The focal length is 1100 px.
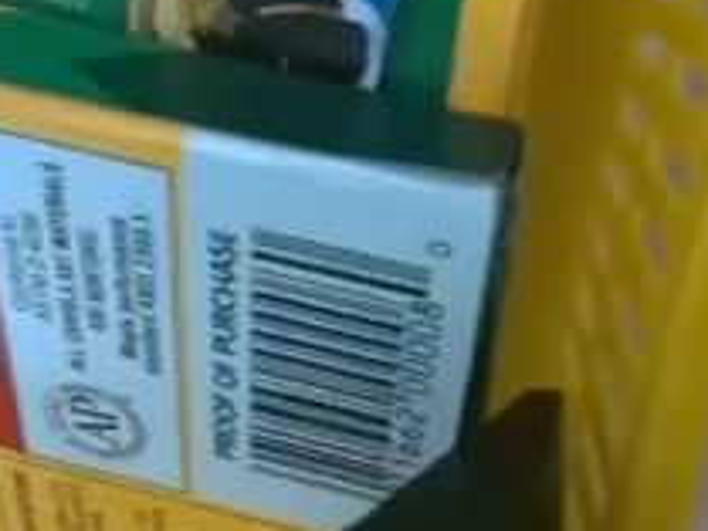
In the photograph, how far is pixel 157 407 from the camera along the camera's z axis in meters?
0.101

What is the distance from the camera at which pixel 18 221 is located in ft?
0.306

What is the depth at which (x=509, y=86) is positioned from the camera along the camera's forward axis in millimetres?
86

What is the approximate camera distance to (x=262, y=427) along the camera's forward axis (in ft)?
0.323

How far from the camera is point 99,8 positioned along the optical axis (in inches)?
3.64

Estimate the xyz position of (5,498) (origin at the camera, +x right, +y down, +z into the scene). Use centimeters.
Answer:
(-3.2, 2.2, 11.6)

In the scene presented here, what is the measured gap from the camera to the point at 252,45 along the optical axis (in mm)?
90

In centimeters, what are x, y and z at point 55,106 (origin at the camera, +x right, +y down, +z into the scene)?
(-2.1, -1.2, 8.6)

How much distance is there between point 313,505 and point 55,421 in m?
0.024

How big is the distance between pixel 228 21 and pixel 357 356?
0.092 ft

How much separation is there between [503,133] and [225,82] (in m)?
0.021

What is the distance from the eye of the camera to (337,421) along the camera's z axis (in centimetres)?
9.5

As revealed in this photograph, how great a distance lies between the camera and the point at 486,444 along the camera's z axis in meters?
0.089

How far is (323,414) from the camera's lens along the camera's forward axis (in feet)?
0.313

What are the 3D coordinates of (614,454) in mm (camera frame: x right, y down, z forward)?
(22, 16, 89)

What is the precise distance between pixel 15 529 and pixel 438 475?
0.053 metres

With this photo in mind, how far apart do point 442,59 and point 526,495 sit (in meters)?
0.034

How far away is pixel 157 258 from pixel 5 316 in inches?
0.68
